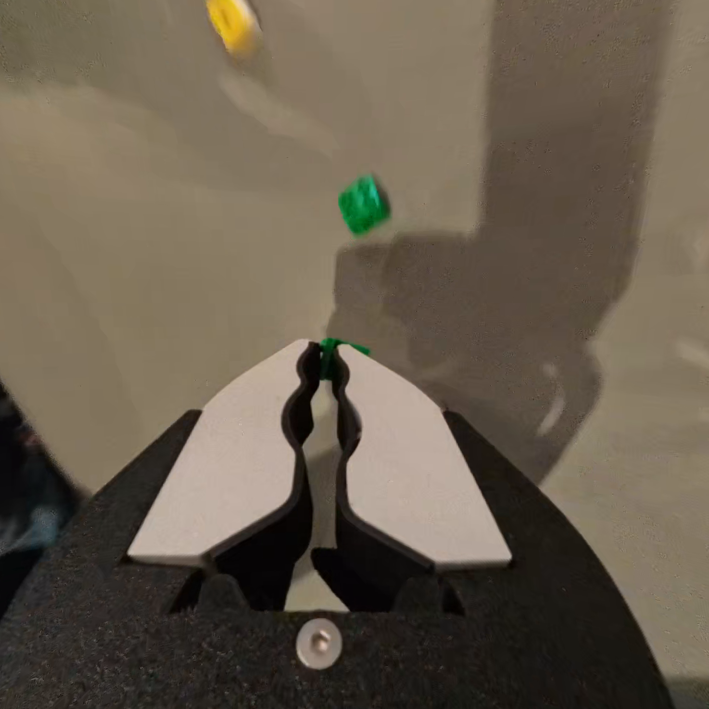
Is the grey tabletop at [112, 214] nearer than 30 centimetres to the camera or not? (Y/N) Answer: Y
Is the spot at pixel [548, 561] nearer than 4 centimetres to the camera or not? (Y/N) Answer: N
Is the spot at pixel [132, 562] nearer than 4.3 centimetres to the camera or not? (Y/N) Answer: N
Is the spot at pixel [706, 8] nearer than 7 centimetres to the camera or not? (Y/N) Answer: N
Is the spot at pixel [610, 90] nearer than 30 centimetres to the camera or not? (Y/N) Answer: Y
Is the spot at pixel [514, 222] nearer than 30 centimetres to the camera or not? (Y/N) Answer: Y
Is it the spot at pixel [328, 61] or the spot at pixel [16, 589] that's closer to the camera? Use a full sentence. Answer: Of the two, the spot at pixel [328, 61] and the spot at pixel [16, 589], the one nearest the camera is the spot at pixel [328, 61].
